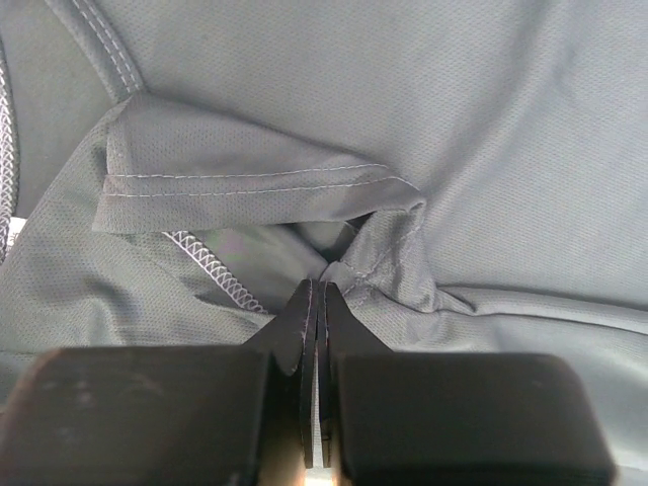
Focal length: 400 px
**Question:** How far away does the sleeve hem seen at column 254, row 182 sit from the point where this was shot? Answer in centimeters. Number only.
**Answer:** 13.8

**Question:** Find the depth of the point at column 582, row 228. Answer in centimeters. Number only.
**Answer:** 16.4

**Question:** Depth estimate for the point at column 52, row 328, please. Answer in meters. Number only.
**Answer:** 0.150

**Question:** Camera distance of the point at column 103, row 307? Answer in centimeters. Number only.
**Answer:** 15.0

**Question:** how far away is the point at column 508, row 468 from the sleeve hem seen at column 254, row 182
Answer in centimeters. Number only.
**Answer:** 12.1

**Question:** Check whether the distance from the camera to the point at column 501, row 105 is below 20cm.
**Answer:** yes

